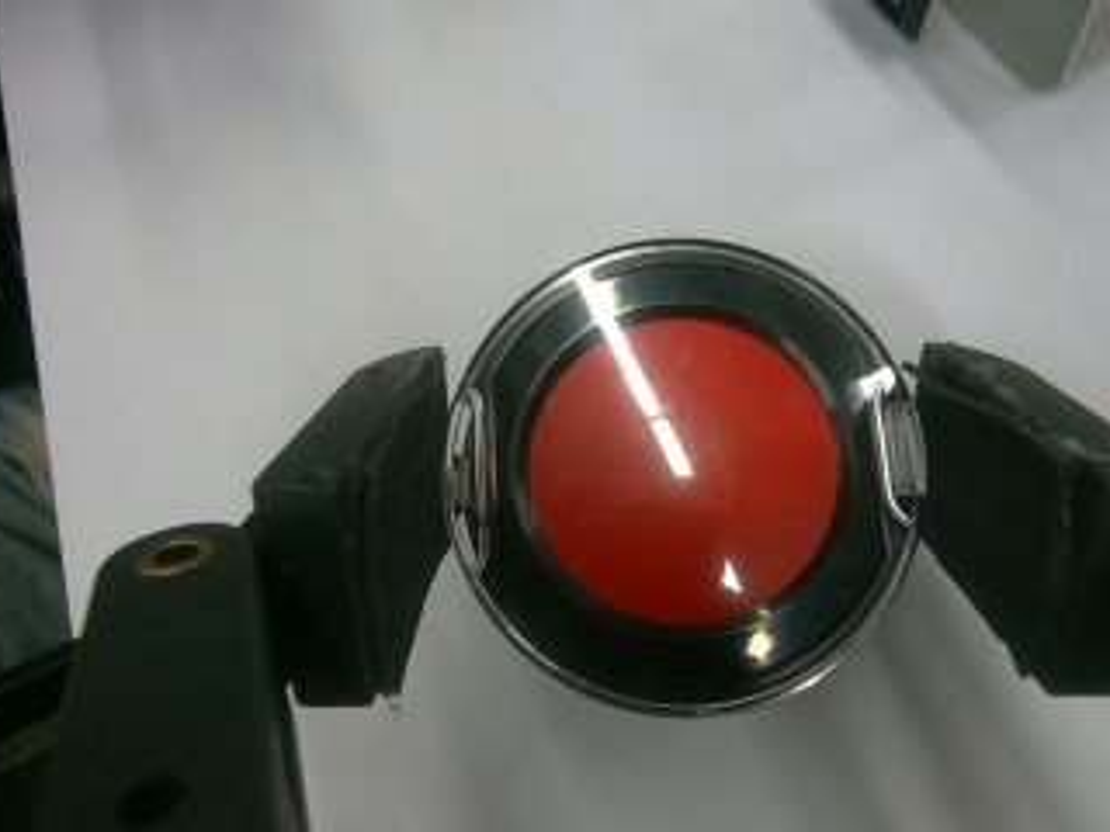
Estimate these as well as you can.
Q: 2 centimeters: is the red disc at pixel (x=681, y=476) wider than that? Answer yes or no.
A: yes
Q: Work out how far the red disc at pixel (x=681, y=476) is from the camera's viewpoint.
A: 84 millimeters
